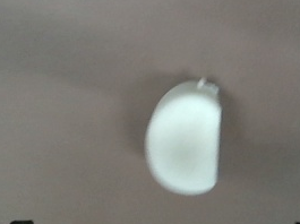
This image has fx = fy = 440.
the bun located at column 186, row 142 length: 6.5 cm
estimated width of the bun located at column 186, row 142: 4.1 cm
